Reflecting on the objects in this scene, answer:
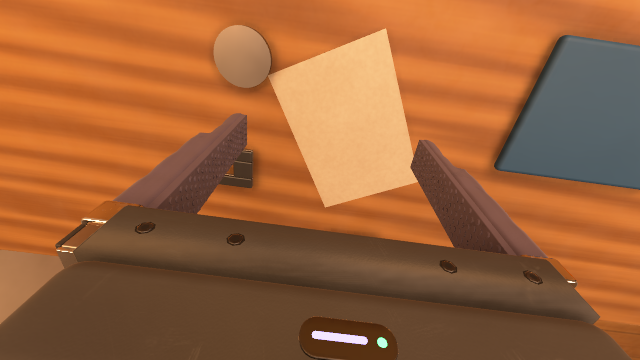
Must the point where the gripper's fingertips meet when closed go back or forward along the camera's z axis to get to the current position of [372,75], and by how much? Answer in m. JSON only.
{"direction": "forward", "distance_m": 0.105}

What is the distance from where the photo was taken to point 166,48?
0.307 meters

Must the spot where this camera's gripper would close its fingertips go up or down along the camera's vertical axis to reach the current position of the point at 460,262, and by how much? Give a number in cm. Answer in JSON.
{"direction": "down", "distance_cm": 5.2}

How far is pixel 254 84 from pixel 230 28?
6.0cm

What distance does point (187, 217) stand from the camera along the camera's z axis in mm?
77

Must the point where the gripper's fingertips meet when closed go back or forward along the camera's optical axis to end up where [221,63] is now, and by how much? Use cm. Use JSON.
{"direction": "forward", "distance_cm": 10.0}

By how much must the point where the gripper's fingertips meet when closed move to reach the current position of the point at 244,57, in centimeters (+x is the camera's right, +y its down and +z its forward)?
(-9.3, -10.8, 9.6)

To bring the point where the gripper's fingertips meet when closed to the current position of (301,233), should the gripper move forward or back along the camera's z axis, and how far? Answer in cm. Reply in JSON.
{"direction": "back", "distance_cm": 12.8}

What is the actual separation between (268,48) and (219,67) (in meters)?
0.061

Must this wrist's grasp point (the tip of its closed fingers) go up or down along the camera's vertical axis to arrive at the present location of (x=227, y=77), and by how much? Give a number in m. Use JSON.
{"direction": "up", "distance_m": 0.090}

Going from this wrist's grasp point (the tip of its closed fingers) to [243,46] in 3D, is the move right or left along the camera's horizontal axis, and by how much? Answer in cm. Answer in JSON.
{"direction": "left", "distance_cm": 9.3}

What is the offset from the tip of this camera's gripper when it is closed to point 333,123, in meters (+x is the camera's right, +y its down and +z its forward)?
(0.008, -0.042, 0.136)

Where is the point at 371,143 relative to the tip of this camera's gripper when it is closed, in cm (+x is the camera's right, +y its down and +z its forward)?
(5.9, -1.9, 14.7)

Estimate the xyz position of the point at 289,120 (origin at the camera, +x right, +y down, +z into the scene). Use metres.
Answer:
(-0.039, -0.075, 0.342)

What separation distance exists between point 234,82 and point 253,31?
2.35 inches

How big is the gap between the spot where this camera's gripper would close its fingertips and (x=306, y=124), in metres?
0.146

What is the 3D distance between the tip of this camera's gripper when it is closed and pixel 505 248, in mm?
132

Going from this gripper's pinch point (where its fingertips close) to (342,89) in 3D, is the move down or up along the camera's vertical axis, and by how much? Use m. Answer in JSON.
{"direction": "up", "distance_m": 0.078}

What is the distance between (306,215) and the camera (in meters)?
0.419

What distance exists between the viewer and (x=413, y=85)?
0.317m
